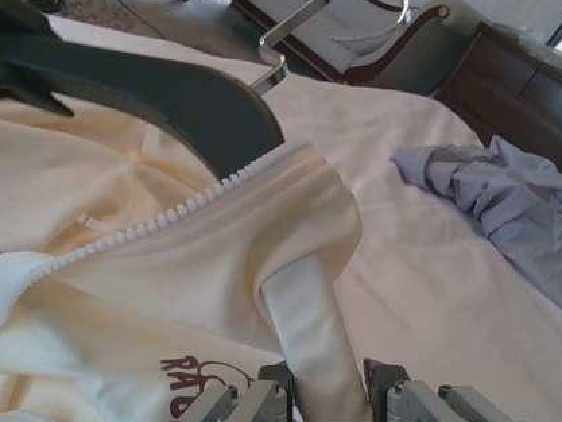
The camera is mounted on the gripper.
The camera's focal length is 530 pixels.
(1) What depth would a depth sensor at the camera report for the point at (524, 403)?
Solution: 473 mm
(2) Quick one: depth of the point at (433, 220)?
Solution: 758 mm
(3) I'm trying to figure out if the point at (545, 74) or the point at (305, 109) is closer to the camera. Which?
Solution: The point at (305, 109)
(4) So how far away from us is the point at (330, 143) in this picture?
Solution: 826 mm
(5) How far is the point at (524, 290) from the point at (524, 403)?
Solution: 286 mm
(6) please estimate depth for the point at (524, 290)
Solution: 726 mm
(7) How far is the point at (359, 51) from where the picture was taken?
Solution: 3034 mm
